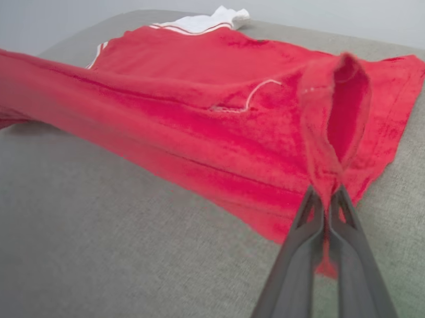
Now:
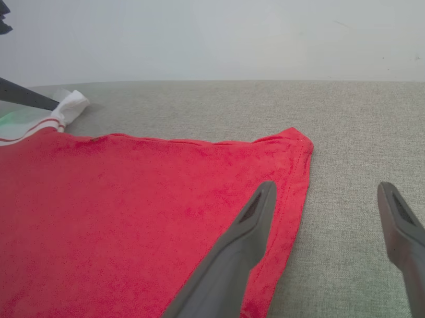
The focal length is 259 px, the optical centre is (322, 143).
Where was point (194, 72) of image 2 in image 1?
[304, 20]
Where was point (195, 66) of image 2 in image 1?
[307, 14]
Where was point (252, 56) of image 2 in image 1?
[364, 12]
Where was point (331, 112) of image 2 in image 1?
out of view
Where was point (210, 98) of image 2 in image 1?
[327, 48]
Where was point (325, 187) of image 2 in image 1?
out of view
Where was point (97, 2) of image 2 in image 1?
out of view
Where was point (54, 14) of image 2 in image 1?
out of view
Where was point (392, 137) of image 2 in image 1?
out of view
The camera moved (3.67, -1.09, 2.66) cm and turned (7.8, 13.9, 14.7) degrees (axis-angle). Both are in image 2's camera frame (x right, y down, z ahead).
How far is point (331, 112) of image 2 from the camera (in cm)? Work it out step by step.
Same point in image 1: out of view, so can't triangulate
Estimated depth: about 27.8 cm
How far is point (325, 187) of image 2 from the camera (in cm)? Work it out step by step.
Same point in image 1: out of view, so can't triangulate
Estimated depth: about 20.0 cm
